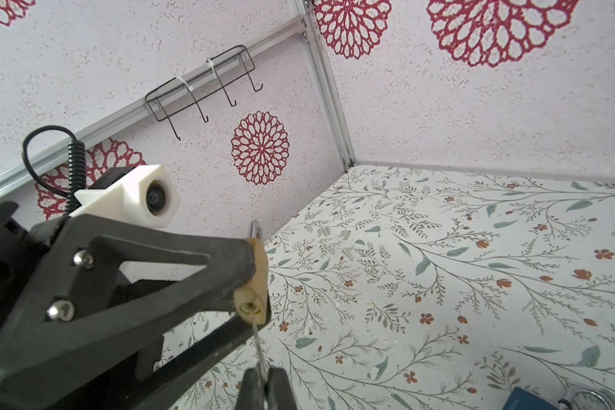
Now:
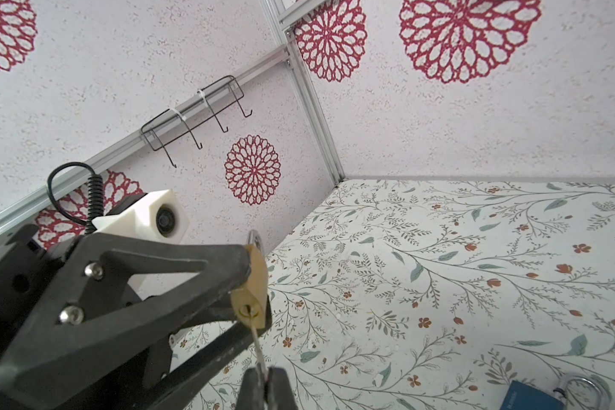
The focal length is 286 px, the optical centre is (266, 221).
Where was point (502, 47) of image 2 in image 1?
[540, 28]
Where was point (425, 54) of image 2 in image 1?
[453, 32]
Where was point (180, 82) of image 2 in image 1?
[188, 49]
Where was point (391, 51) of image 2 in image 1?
[416, 28]
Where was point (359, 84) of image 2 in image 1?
[378, 63]
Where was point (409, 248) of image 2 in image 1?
[417, 240]
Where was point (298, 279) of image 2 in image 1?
[300, 264]
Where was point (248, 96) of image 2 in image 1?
[260, 69]
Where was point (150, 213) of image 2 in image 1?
[139, 189]
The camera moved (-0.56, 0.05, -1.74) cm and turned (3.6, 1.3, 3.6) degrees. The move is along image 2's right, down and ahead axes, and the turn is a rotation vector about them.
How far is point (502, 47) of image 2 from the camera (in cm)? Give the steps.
In image 1: (540, 28)
Lens distortion: small, but non-square pixels can throw off triangulation
Depth ~ 46.0 cm
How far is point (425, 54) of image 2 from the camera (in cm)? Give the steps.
In image 1: (453, 32)
Lens distortion: small, but non-square pixels can throw off triangulation
Depth ~ 54.7 cm
